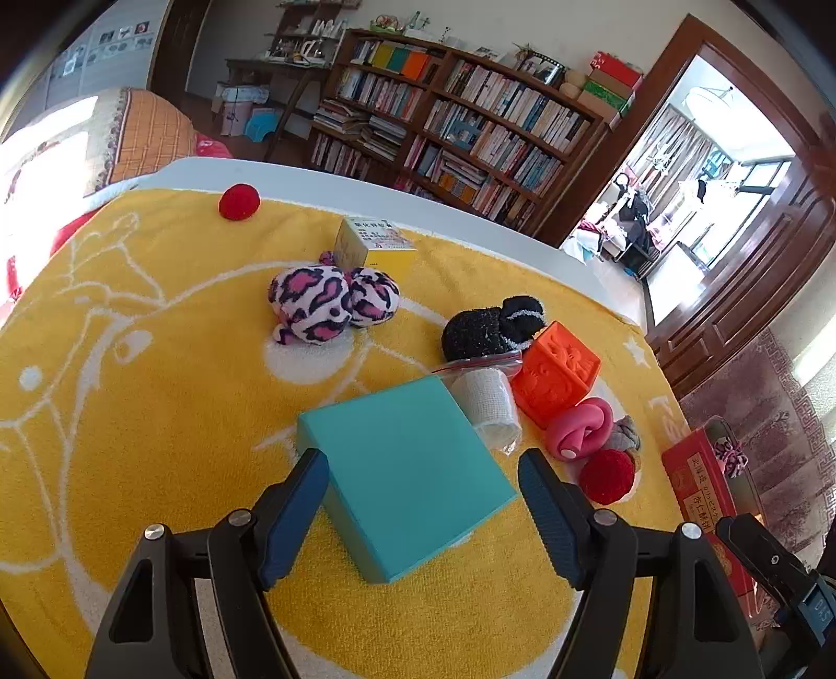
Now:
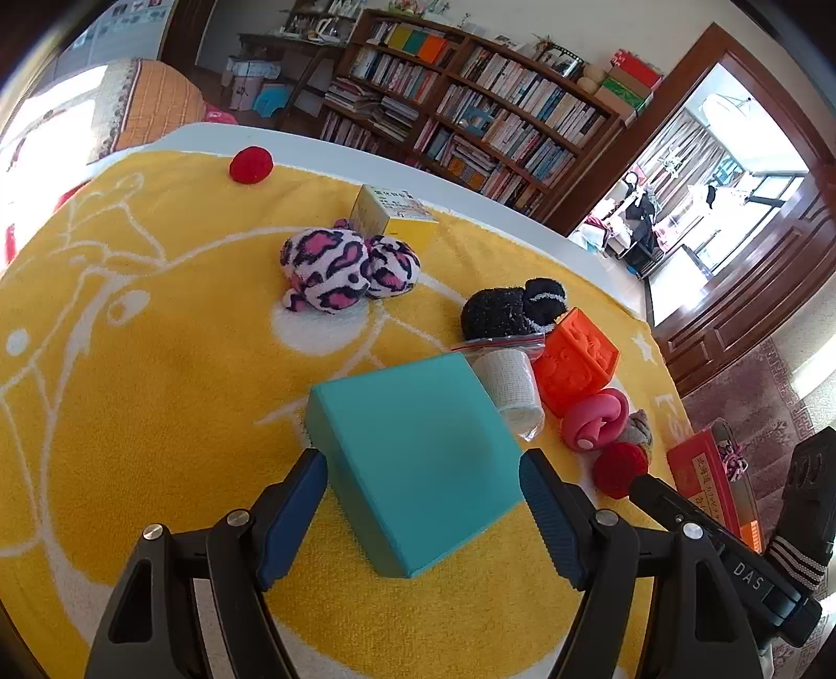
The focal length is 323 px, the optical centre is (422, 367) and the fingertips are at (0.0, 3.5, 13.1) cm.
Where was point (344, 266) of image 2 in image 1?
[325, 301]
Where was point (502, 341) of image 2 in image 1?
[479, 361]
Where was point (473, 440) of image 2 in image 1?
[451, 457]
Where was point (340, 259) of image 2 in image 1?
[322, 295]
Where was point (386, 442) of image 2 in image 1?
[366, 462]
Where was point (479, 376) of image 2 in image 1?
[456, 397]
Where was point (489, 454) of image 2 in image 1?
[465, 469]
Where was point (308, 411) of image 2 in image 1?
[297, 437]
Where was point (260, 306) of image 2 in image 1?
[252, 341]
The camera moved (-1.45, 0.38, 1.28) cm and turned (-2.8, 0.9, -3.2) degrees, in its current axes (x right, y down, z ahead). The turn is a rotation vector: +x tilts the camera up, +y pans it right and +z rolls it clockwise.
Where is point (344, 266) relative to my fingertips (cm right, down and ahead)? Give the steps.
Same point in image 1: (325, 301)
Lens distortion: small
Without the rotation = (325, 301) rotated by (2.8, -0.9, 3.2) degrees = (323, 278)
Parallax in x = 323 - 344 = -21 px
Pixels from centre = 323 - 422 = -99 px
Depth = (focal length * move right - pixels from centre * move ahead) / parallax = (323 * (-1.45) - (-99) * 1.28) / (-21) = (-468.35 - (-126.72)) / (-21) = -341.63 / (-21) = 16.3 cm
Right of the camera ~ -4.2 cm
Down from the camera ~ -5.4 cm
Offset = (right, down, depth) - fingertips = (-4.2, -5.4, 16.3) - (0.0, 3.5, 13.1) = (-4.2, -8.9, 3.2) cm
Is that point where the fingertips would close? no
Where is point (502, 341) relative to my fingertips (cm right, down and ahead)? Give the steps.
Same point in image 1: (479, 361)
Lens distortion: small
Without the rotation = (479, 361) rotated by (2.8, -0.9, 3.2) degrees = (475, 348)
Parallax in x = 475 - 502 = -27 px
Pixels from centre = 475 - 422 = 53 px
Depth = (focal length * move right - pixels from centre * move ahead) / parallax = (323 * (-1.45) - 53 * 1.28) / (-27) = (-468.35 - 67.84) / (-27) = -536.19 / (-27) = 19.9 cm
Right of the camera = (x - centre x) * depth / focal length = (502 - 422) * 19.9 / 323 = 4.9 cm
Down from the camera = (y - centre y) * depth / focal length = (341 - 367) * 19.9 / 323 = -1.6 cm
Offset = (right, down, depth) - fingertips = (4.9, -1.6, 19.9) - (0.0, 3.5, 13.1) = (4.9, -5.1, 6.8) cm
Is that point where the fingertips would close? no
